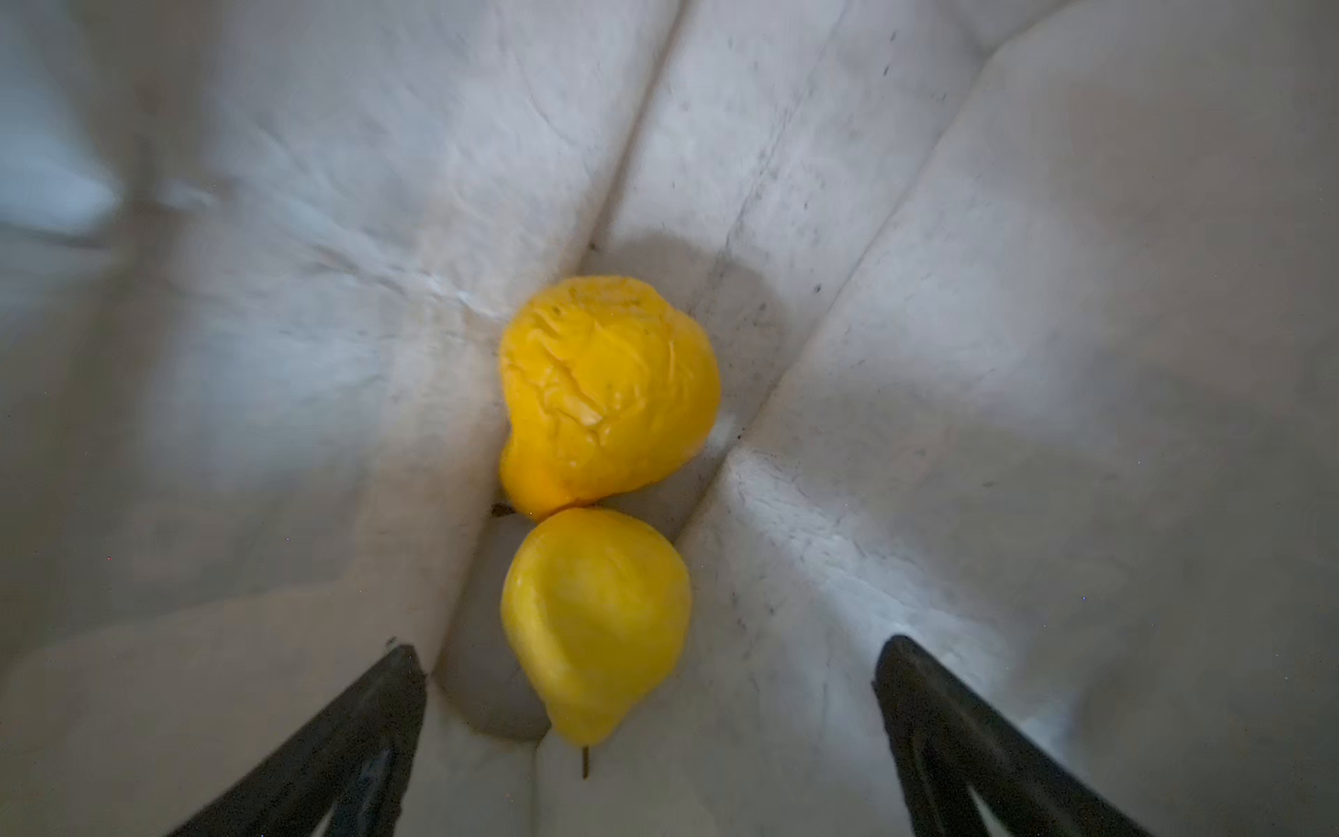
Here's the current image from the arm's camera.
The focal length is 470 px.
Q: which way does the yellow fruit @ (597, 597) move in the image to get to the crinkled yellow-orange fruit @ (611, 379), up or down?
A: up
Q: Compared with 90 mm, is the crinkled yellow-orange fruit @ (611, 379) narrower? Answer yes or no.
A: Yes.
